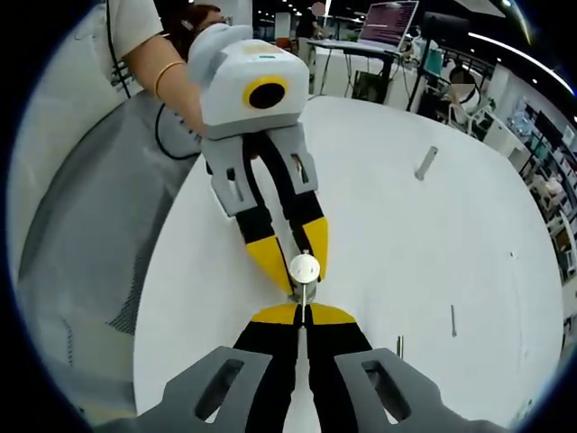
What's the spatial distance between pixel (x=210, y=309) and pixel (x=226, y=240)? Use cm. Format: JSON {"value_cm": 7.7}
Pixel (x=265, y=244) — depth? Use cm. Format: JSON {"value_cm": 12.5}
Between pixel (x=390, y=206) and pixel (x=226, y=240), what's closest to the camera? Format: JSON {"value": "pixel (x=226, y=240)"}
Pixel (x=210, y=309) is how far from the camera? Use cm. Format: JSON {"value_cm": 15.4}
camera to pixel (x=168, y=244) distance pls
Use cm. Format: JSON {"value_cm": 18.9}
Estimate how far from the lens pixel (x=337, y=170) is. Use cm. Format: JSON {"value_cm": 26.5}
